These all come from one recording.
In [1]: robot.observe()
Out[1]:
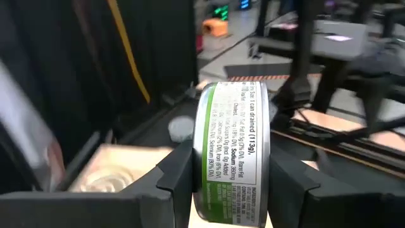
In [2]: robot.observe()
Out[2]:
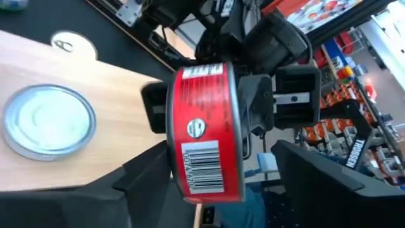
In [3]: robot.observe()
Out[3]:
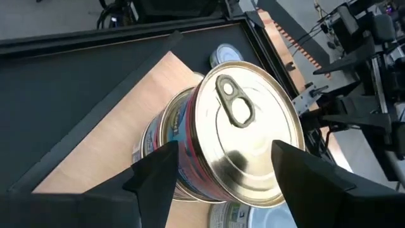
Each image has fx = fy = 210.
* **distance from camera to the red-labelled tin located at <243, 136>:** 0.12 meters
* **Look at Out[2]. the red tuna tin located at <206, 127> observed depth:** 0.09 meters
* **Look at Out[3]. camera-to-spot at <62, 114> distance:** 0.31 meters
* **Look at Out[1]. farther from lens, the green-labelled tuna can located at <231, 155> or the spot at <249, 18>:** the spot at <249, 18>
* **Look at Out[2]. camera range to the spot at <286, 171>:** 0.09 meters
